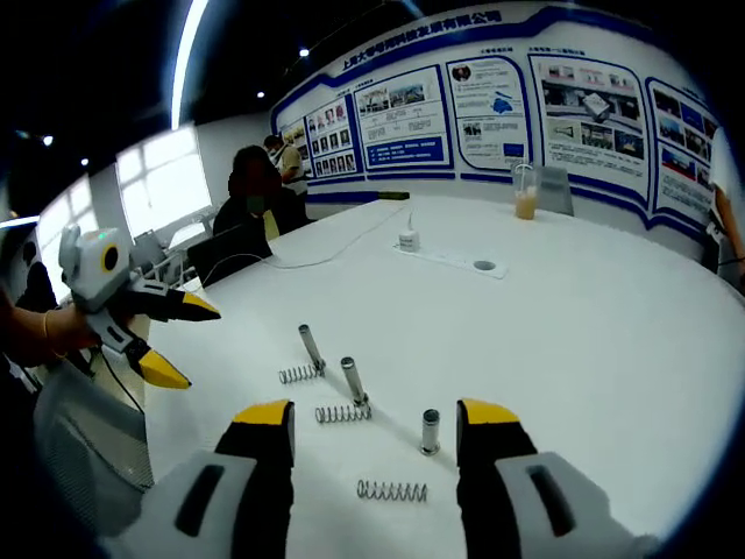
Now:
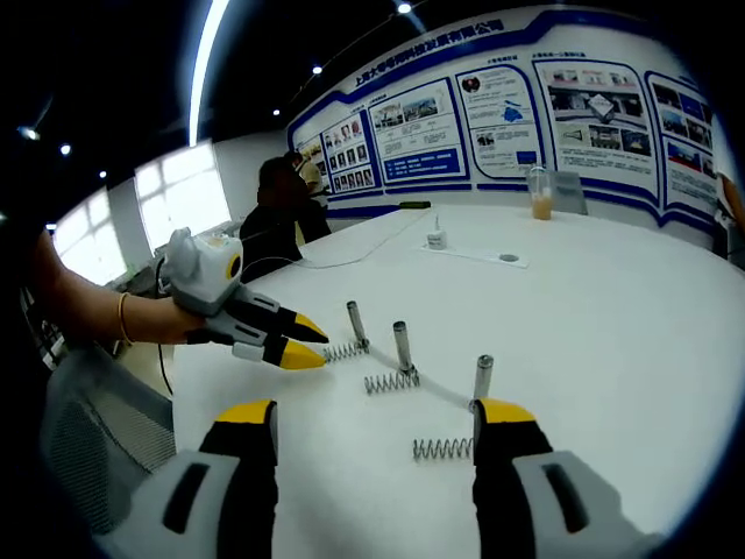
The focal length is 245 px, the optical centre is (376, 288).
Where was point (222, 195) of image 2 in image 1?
[203, 179]
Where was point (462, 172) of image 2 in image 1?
[446, 161]
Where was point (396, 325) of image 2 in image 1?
[343, 361]
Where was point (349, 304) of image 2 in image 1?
[302, 328]
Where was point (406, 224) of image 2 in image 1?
[382, 219]
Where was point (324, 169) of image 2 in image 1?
[306, 153]
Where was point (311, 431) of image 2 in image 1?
hidden
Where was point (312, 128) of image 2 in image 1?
[296, 111]
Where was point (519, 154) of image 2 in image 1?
[506, 146]
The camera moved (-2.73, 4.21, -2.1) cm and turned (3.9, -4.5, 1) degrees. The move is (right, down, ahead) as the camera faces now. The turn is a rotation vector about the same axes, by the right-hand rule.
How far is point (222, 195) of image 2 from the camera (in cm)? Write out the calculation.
Match in image 1: (203, 179)
Lens distortion: too large to triangulate
Depth ≈ 367.6 cm
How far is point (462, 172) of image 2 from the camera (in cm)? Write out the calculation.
Match in image 1: (446, 161)
Lens distortion: too large to triangulate
Depth ≈ 207.7 cm
